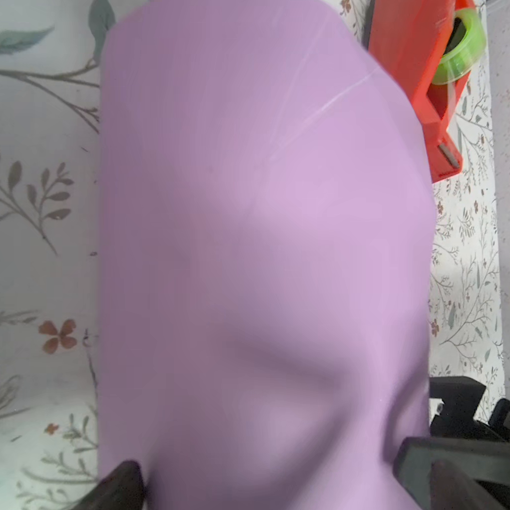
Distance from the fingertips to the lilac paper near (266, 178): 0.077 meters.
